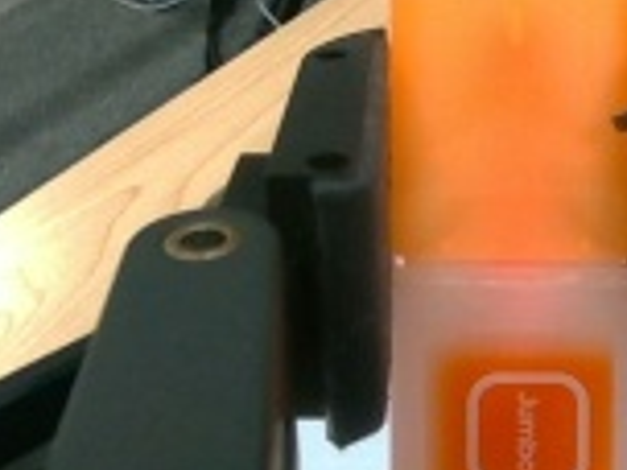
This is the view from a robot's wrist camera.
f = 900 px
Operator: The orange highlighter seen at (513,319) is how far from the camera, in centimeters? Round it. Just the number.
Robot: 9
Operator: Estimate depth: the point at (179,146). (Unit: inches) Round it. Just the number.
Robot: 16
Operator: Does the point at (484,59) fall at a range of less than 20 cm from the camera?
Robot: yes
